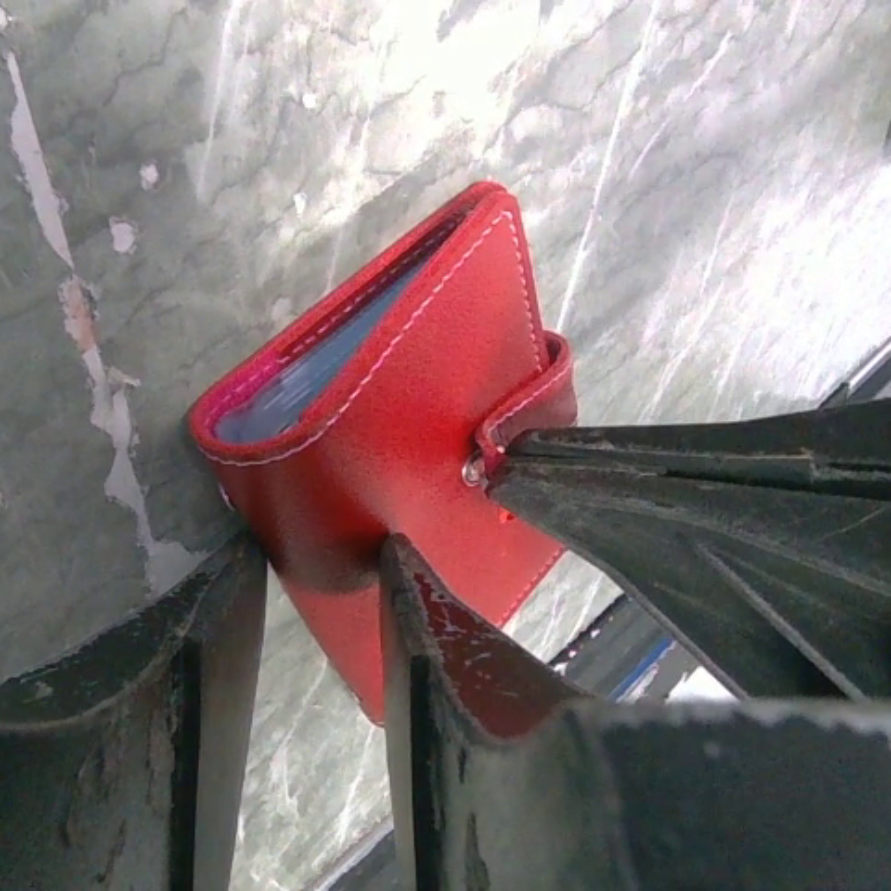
Tell me the sideways distance I'd have to cover to line up with the card holder at (x=357, y=427).
Answer: right 0.3in
